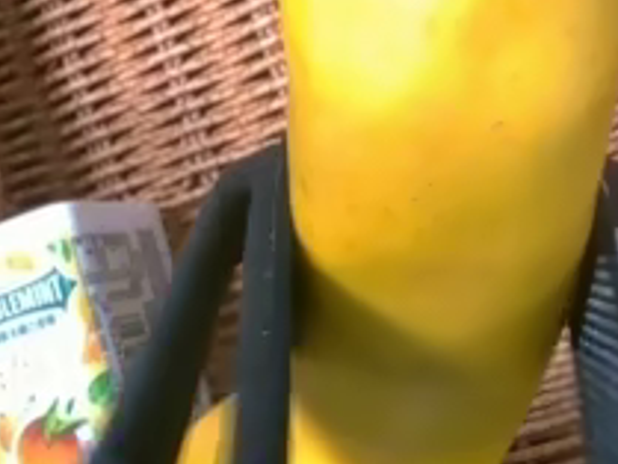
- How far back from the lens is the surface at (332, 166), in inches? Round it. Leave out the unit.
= 4
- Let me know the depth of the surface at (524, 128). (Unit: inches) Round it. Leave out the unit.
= 4
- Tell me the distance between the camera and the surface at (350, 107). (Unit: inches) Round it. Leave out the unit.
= 4
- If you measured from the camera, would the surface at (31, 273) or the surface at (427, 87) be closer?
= surface at (427, 87)
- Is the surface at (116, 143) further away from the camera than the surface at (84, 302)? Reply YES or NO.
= YES
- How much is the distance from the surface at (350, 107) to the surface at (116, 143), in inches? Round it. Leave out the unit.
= 7
